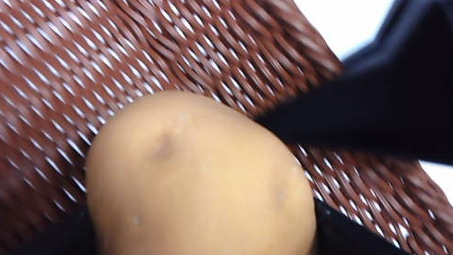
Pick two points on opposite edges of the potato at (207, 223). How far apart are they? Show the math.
Actual size ≈ 5.9 cm
Edges: (98, 234), (313, 213)
Size in pixels = sqrt((313 - 98)^2 + (234 - 213)^2) = 216 px
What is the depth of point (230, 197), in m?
0.102
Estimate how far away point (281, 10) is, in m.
0.199
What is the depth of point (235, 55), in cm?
21.1
